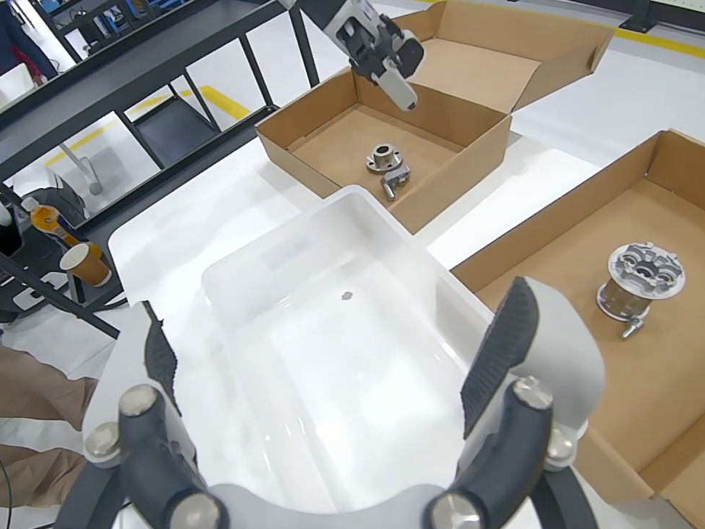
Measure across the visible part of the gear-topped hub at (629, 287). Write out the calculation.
True size ~ 7.6 cm
Edges: (603, 312), (668, 251)
Size in pixels = sqrt((668 - 603)**2 + (312 - 251)**2) = 89 px
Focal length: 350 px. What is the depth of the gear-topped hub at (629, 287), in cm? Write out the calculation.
Distance = focal length * true size / size in pixels = 350 * 7.6 / 89 = 29.9 cm
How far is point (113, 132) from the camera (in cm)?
246.5
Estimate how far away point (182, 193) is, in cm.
60.5
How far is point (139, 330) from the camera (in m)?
0.097
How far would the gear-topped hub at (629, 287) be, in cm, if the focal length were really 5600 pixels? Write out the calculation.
Distance = focal length * true size / size in pixels = 5600 * 7.6 / 89 = 478.2 cm
